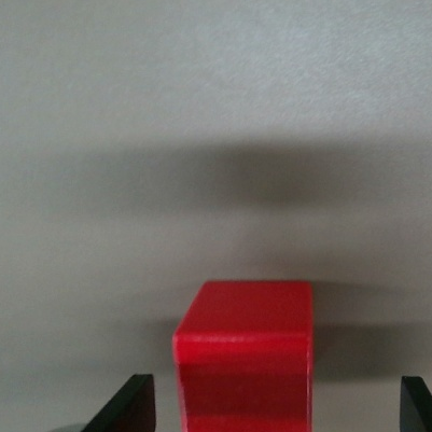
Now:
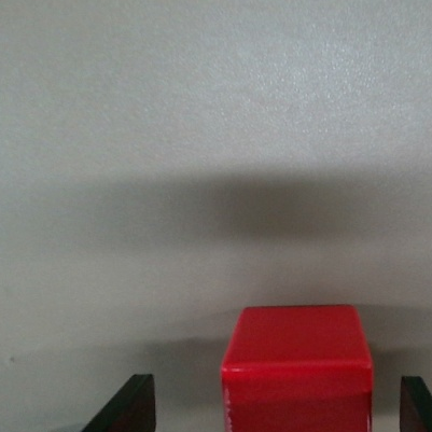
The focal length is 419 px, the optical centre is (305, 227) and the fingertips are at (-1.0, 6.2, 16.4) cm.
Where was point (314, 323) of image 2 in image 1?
[270, 296]
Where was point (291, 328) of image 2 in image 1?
[247, 300]
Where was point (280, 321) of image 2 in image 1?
[239, 293]
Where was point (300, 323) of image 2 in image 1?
[256, 296]
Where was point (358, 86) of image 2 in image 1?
[314, 72]
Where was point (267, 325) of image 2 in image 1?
[224, 298]
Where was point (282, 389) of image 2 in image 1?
[229, 357]
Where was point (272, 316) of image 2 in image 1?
[230, 289]
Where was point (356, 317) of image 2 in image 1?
[308, 293]
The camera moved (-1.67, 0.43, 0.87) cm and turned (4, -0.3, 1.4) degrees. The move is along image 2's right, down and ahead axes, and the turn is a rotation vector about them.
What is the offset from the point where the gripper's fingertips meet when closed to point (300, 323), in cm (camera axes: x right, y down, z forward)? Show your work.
Match in image 1: (256, 296)
Lens distortion: small
Without the rotation = (256, 296) rotated by (-4, 0.3, -1.4) degrees = (260, 328)
Disparity in x = 260 - 300 = -40 px
Pixels from centre = 260 - 305 = -45 px
Depth = (focal length * move right - pixels from centre * move ahead) / disparity = (419 * (-1.67) - (-45) * 0.87) / (-40) = (-699.73 - (-39.15)) / (-40) = -660.58 / (-40) = 16.5 cm
Right of the camera = (x - centre x) * depth / focal length = (300 - 305) * 16.5 / 419 = -0.2 cm
Down from the camera = (y - centre y) * depth / focal length = (323 - 227) * 16.5 / 419 = 3.8 cm
Offset = (right, down, depth) - fingertips = (-0.2, 3.8, 16.5) - (-1.0, 6.2, 16.4) = (0.8, -2.4, 0.1) cm
Would closing now pinch that exact spot? no
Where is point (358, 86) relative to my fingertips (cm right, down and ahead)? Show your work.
Match in image 1: (314, 72)
Lens distortion: small
Without the rotation = (314, 72) rotated by (-4, 0.3, -1.4) degrees = (313, 104)
Disparity in x = 313 - 358 = -45 px
Pixels from centre = 313 - 305 = 8 px
Depth = (focal length * move right - pixels from centre * move ahead) / disparity = (419 * (-1.67) - 8 * 0.87) / (-45) = (-699.73 - 6.96) / (-45) = -706.69 / (-45) = 15.7 cm
Right of the camera = (x - centre x) * depth / focal length = (358 - 305) * 15.7 / 419 = 2.0 cm
Down from the camera = (y - centre y) * depth / focal length = (86 - 227) * 15.7 / 419 = -5.3 cm
Offset = (right, down, depth) - fingertips = (2.0, -5.3, 15.7) - (-1.0, 6.2, 16.4) = (3.0, -11.5, -0.7) cm
Would closing now pinch that exact spot? no
